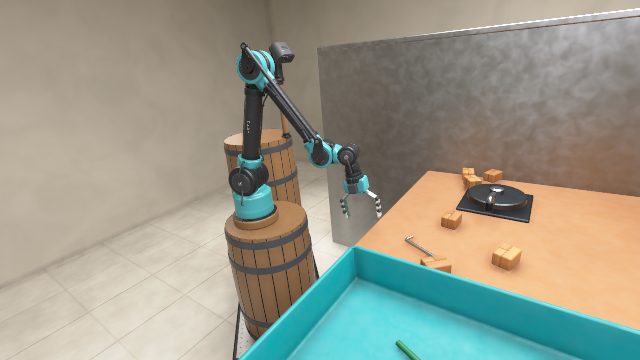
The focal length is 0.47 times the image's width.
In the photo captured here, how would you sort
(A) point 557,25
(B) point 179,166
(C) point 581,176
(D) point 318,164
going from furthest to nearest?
(B) point 179,166 > (C) point 581,176 > (A) point 557,25 > (D) point 318,164

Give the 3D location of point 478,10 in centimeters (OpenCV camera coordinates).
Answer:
(139.1, -148.8, 272.0)

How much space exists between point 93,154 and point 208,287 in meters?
1.609

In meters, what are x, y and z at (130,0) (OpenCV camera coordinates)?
(-1.658, -1.570, 2.711)

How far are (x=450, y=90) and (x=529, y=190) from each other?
61.2 centimetres

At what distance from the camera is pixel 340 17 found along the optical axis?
3468mm

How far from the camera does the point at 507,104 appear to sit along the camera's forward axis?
1.478m

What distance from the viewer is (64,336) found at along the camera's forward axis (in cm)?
181.2

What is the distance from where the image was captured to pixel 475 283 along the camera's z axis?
724 millimetres

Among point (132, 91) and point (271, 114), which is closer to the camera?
point (132, 91)

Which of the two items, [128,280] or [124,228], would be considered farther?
[124,228]

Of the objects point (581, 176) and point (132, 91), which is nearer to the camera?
point (581, 176)

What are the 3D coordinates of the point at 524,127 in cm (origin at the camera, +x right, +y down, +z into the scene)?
(97.0, -24.9, 147.0)

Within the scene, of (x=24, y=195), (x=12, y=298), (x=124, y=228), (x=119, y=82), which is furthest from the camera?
(x=124, y=228)

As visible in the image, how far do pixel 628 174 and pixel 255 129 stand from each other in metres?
1.569

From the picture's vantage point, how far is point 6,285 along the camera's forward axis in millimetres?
2321

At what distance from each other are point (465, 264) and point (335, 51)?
144.9 cm

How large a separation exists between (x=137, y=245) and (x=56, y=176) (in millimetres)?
820

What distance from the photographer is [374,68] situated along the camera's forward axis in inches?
70.64

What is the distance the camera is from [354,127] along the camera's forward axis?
2007mm

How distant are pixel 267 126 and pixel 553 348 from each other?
396.3 cm

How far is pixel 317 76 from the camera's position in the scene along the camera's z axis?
3908 mm

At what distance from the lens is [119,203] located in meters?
2.876
